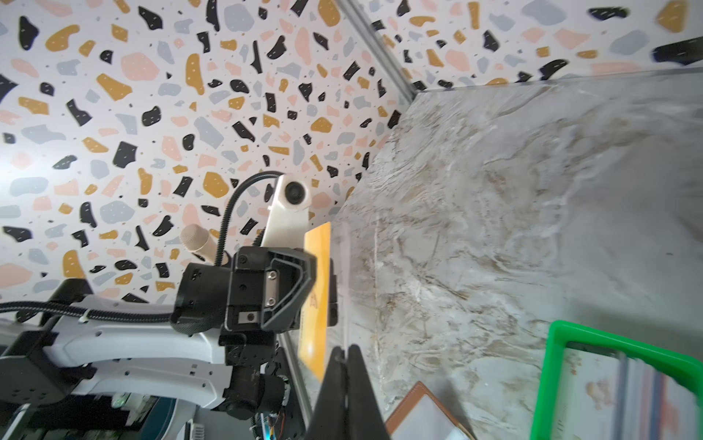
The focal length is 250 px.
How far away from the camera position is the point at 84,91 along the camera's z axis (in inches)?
19.35

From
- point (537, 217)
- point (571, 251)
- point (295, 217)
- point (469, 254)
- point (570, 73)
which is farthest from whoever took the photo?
point (570, 73)

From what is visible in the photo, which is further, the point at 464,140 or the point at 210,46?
the point at 210,46

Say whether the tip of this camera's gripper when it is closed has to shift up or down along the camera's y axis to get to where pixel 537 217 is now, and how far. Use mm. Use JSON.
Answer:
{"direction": "up", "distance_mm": 51}

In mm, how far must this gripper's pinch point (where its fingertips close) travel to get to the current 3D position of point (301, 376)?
519

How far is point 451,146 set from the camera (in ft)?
1.731

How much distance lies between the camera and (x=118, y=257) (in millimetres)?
598

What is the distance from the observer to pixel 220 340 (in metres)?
0.303

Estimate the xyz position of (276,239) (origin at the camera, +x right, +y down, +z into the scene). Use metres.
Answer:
(-0.070, 0.020, 0.249)

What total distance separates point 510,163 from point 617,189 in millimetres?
136

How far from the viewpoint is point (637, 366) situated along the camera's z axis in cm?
20.6

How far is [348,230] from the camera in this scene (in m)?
0.648

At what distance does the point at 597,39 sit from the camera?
0.361 m

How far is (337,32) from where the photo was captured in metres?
0.640

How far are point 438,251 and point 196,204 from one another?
0.591 m

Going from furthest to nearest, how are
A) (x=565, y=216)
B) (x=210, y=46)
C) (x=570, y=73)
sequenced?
(x=210, y=46), (x=570, y=73), (x=565, y=216)

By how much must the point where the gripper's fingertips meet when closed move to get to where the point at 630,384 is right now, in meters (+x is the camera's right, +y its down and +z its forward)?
(0.237, 0.079, 0.110)

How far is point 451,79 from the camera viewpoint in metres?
0.623

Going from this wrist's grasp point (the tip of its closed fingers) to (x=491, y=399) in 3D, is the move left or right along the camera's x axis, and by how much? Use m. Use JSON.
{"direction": "right", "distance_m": 0.174}

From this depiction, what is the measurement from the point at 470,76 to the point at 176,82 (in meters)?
0.668

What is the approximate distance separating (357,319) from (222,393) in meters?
0.258

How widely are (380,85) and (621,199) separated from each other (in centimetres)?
60.5

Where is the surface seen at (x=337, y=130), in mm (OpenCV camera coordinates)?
(-27, -239, 726)

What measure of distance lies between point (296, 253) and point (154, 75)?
1.924 ft

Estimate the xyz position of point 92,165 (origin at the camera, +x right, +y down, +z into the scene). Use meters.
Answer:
(-0.546, -0.105, 0.529)

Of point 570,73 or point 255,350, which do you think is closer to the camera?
point 255,350

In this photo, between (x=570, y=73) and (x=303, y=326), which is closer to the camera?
(x=303, y=326)
